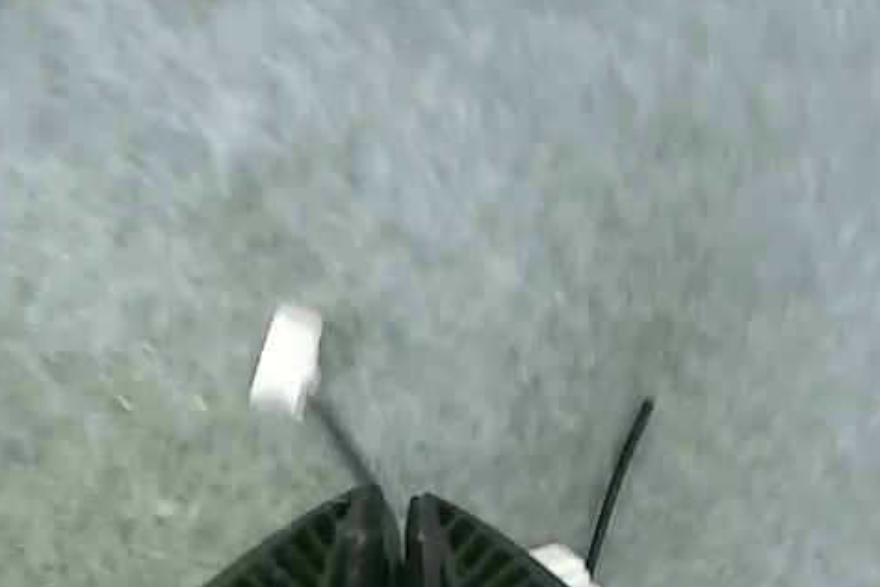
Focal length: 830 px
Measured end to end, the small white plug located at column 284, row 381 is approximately 3.4cm.
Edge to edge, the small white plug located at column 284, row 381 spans 1.8cm.
